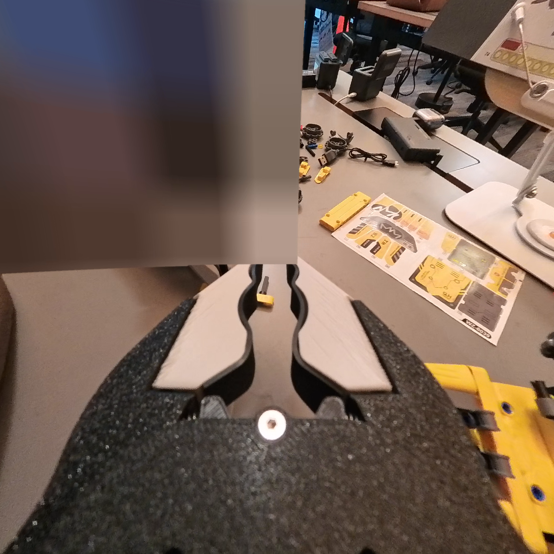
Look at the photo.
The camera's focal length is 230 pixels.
Roughly how much farther back than the yellow assembly at column 494, row 449 is the sticker sheet at column 434, row 263?
Answer:
about 16.2 cm
depth from camera for the surface at column 310, row 237
Answer:
about 28.1 cm
depth of the yellow beam at column 265, row 298
Answer:
about 22.0 cm
distance camera the yellow panel at column 344, row 209
Answer:
about 30.3 cm
By what amount is the surface at column 501, row 163 deeper than the surface at column 518, row 333?
Answer:
about 19.6 cm
What distance separates the surface at column 433, row 365 from the camera?
Answer:
about 12.9 cm
